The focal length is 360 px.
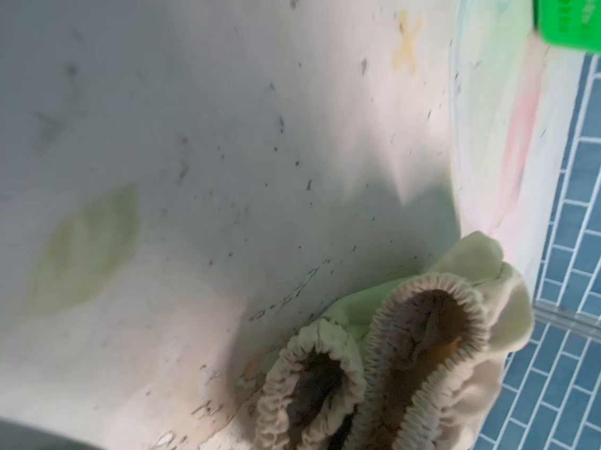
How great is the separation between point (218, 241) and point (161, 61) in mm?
42

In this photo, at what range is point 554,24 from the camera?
0.245 metres

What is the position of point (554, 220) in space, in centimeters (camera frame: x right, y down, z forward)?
(47.3, -0.2, 67.4)

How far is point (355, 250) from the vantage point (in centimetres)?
15.9

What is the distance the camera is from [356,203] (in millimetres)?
150

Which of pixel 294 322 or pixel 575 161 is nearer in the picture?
pixel 294 322

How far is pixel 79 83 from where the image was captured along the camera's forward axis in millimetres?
69

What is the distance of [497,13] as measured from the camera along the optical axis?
8.32 inches

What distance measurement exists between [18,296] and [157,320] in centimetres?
3.1

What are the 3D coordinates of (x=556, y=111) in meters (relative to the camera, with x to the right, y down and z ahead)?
(0.282, -0.113, 0.419)

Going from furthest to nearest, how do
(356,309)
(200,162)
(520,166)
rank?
(520,166)
(356,309)
(200,162)

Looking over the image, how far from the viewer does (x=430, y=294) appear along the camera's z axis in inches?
4.97

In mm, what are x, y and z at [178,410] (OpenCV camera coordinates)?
(-38, 53, 102)

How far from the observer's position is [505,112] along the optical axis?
0.905ft

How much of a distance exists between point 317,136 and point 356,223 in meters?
0.045

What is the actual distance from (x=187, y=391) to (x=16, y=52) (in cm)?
8.5

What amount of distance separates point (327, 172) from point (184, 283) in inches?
2.47

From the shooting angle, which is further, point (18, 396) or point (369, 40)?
point (369, 40)

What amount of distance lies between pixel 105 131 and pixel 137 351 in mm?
50

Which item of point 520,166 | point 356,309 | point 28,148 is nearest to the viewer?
point 28,148

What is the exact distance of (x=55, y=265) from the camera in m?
0.071

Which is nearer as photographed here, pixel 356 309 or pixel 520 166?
pixel 356 309

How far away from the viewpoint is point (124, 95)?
0.246 ft
